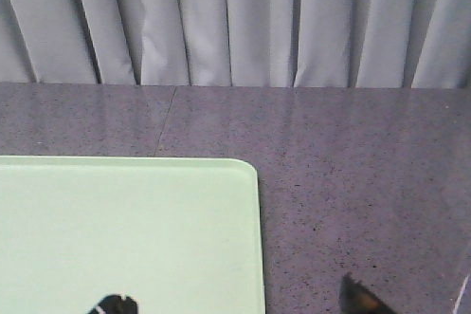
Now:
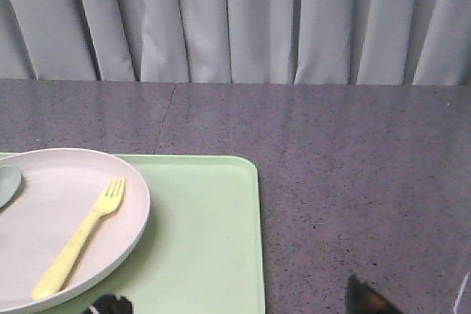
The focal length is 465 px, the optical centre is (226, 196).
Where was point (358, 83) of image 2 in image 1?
[358, 86]
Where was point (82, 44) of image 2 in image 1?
[83, 47]
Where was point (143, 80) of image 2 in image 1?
[143, 83]
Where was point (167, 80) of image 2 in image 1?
[167, 83]
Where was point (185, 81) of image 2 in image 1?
[185, 84]
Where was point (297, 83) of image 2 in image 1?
[296, 85]
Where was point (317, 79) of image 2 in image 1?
[317, 82]
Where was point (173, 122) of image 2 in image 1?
[174, 125]
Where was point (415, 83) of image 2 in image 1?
[414, 85]
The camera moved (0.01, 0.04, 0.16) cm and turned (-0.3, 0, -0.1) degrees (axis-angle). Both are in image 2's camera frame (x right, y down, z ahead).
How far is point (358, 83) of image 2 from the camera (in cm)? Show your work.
Same point in image 1: (358, 86)
Lens distortion: small
Corrected for the turn = (358, 86) rotated by (0.3, 0, 0.1) degrees = (358, 84)
Parallax in y = 84 - 83 = 1 px, too small to triangulate
Depth ≈ 75.2 cm
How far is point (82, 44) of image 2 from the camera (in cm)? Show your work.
Same point in image 1: (83, 47)
Lens distortion: small
Corrected for the turn = (83, 47) rotated by (0.3, 0, 0.1) degrees = (83, 44)
Parallax in x = 83 - 82 = 1 px, too small to triangulate
Depth ≈ 73.8 cm
